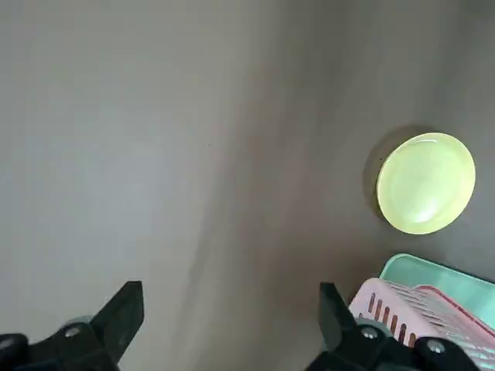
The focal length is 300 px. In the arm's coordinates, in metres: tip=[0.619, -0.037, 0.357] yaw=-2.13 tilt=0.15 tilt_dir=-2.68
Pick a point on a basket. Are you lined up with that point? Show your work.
Basket: at (416, 312)
Going straight down, the gripper lands at: (219, 176)
Offset right in the image ≈ 0.141 m
Offset up in the image ≈ -0.058 m
Image right, in the arm's axes = (cos(yaw), sin(yaw)) = (cos(-2.13), sin(-2.13)) = (-0.531, -0.848)
Image up, in the arm's axes = (-sin(yaw), cos(yaw)) = (0.848, -0.531)
Move = offset right × image right + offset up × image up = 0.141 × (-0.531, -0.848) + (-0.058) × (0.848, -0.531) = (-0.124, -0.089) m
Goal = tip + move = (0.619, -0.037) + (-0.124, -0.089) = (0.495, -0.126) m
Distance to move = √((-0.124)² + (-0.089)²) = 0.153 m
Lined up (within 0.02 m)? 0.153 ≥ 0.02, so no
